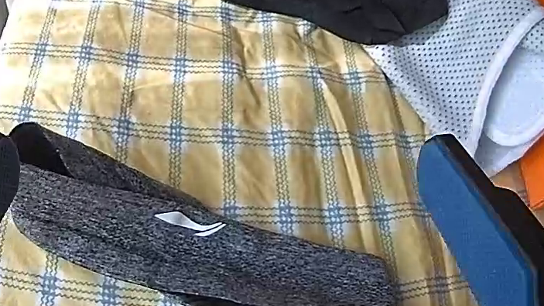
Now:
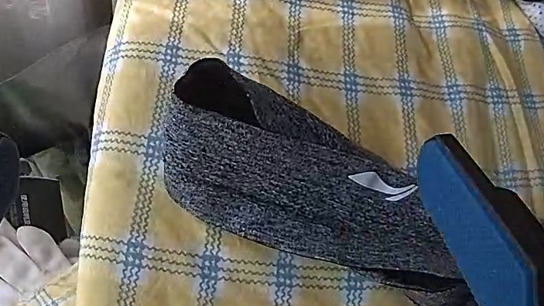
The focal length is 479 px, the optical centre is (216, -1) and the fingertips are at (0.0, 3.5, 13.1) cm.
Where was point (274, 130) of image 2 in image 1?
[81, 178]
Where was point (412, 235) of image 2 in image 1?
[221, 266]
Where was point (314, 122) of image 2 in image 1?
[123, 170]
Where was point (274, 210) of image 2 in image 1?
[95, 241]
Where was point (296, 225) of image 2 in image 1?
[114, 254]
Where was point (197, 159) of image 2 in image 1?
[26, 200]
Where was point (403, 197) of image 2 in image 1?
[211, 233]
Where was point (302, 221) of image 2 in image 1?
[119, 251]
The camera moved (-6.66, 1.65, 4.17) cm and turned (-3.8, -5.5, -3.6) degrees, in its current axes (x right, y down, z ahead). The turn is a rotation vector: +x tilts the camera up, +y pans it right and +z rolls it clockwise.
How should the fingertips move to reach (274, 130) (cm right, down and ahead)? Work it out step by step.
Match in image 1: (81, 178)
Lens distortion: too large to triangulate
Depth ≈ 16.9 cm
Right of the camera ≈ 2.1 cm
Down from the camera ≈ 4.8 cm
From the fingertips = (right, down, depth) - fingertips = (2.1, 4.8, 16.9) - (0.0, 3.5, 13.1) = (2.1, 1.3, 3.8) cm
Would the fingertips close on that exact spot? no
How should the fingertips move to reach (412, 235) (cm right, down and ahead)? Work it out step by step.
Match in image 1: (221, 266)
Lens distortion: too large to triangulate
Depth ≈ 16.8 cm
Right of the camera ≈ 8.1 cm
Down from the camera ≈ 9.7 cm
From the fingertips = (right, down, depth) - fingertips = (8.1, 9.7, 16.8) - (0.0, 3.5, 13.1) = (8.1, 6.2, 3.7) cm
Would the fingertips close on that exact spot? no
